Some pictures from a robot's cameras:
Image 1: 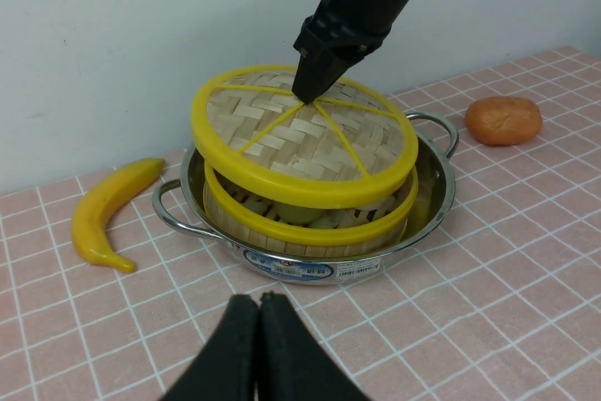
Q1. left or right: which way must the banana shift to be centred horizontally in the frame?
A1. right

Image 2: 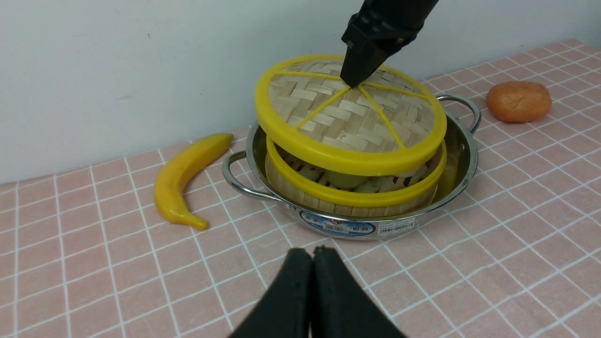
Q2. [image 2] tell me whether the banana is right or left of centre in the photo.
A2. left

